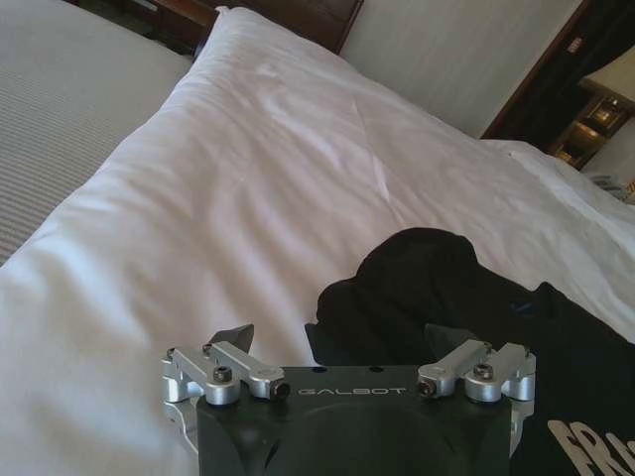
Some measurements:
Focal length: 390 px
What's the distance from my viewpoint to the duvet near (x=228, y=198)?
approximately 0.348 m
What's the distance from my viewpoint to pixel (x=102, y=141)?
approximately 0.629 m
What's the distance from my viewpoint to pixel (x=204, y=178)?
approximately 0.355 m
What's the distance from my viewpoint to pixel (x=143, y=247)?
approximately 0.255 m
